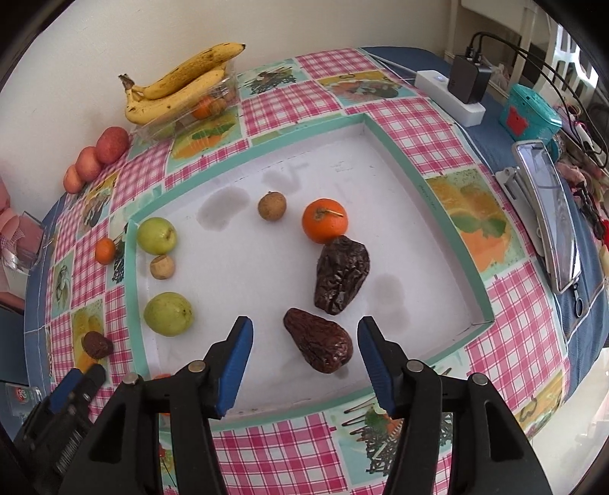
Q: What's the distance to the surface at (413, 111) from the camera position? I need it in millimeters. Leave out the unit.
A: 228
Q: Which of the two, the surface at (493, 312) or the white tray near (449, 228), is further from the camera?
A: white tray near (449, 228)
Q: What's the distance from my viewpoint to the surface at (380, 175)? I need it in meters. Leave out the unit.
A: 0.209
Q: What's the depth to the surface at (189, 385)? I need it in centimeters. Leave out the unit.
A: 6.4
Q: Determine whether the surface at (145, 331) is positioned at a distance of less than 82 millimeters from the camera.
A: No.
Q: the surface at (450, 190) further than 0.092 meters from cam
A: Yes.
